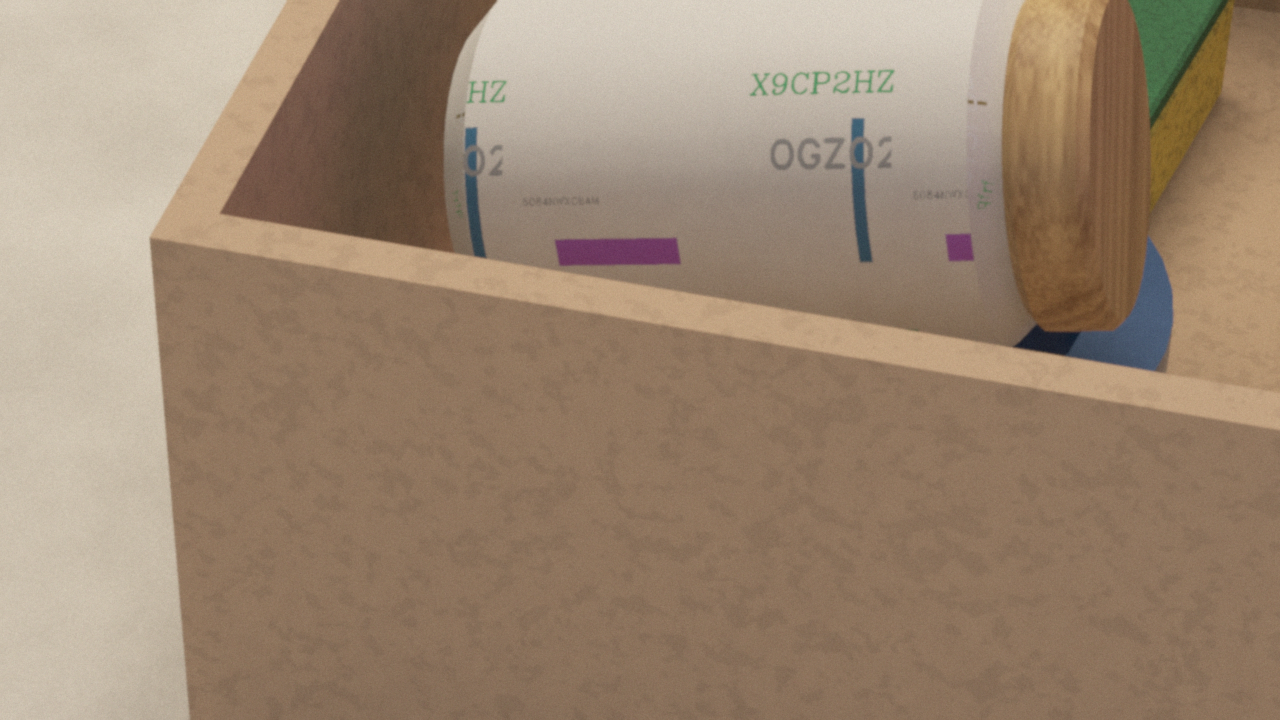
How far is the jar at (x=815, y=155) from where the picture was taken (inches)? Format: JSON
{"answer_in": 25.2}
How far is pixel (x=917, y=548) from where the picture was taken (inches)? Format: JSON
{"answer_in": 24.0}
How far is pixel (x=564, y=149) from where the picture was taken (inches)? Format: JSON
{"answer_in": 25.7}
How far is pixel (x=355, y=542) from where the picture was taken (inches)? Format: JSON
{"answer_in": 25.3}
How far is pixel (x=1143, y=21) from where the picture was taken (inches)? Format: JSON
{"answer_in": 31.8}
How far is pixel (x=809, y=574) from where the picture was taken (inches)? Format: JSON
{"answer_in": 24.4}
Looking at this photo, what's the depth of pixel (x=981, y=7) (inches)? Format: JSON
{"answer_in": 25.3}
